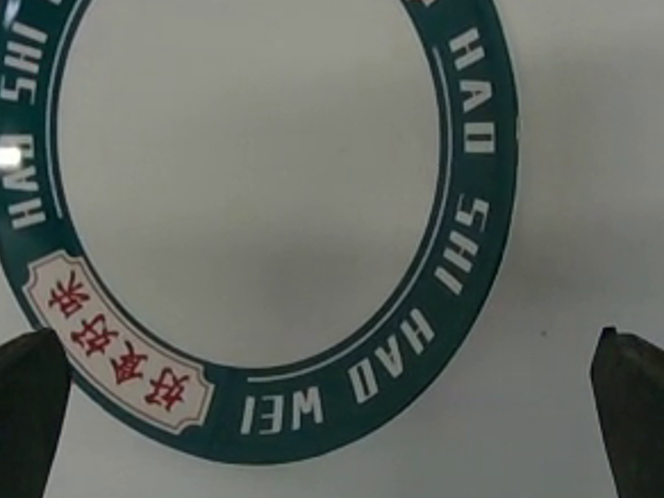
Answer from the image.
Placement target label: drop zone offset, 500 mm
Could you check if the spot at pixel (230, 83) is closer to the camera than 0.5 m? Yes
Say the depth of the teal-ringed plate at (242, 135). 0.260 m
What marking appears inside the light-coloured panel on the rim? The panel bears red Chinese characters within a thin border.
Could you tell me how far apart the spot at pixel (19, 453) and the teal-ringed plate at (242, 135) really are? 0.146 m
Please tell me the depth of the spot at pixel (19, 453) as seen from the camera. 0.130 m
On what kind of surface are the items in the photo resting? A plain, pale surface
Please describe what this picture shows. A white plate with a dark teal rim bearing pale lettering and a panel of red Chinese characters rests on a pale surface, with dark gripper fingers visible at the left and right edges.
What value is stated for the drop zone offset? 500 mm
